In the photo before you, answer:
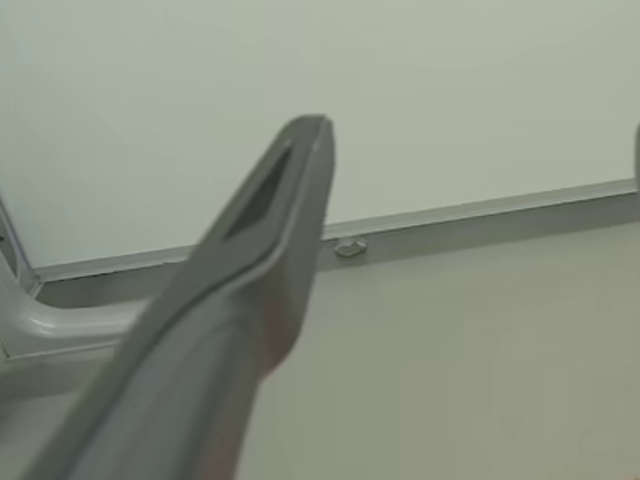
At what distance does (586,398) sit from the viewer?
0.724 metres

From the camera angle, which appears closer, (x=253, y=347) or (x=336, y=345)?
(x=253, y=347)

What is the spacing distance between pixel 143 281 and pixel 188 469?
0.903 metres

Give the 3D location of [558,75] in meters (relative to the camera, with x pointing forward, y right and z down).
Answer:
(0.785, 0.256, -0.175)

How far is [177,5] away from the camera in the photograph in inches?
29.89

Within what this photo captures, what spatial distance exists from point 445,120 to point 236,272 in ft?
2.506

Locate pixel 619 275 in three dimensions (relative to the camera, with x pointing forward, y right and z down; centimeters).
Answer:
(84.2, 33.7, 4.4)

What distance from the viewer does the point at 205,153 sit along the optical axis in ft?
2.800

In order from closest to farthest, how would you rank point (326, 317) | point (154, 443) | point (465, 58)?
point (154, 443) < point (465, 58) < point (326, 317)

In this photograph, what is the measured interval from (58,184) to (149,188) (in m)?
0.095

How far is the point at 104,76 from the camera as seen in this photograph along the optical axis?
0.806 m

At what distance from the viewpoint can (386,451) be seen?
28.95 inches

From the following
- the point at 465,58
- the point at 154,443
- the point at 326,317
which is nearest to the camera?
the point at 154,443

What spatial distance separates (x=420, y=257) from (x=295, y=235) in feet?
2.857

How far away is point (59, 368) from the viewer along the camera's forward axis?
91.4 cm

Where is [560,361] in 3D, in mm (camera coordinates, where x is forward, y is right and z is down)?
(765, 240, 123)

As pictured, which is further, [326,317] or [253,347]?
[326,317]

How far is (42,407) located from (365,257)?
380 millimetres

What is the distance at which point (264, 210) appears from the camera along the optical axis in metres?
0.093

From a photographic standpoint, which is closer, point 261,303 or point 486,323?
point 261,303

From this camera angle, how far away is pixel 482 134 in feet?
2.720

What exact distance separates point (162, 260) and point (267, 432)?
0.255 meters

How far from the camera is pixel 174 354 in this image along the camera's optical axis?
0.077 meters
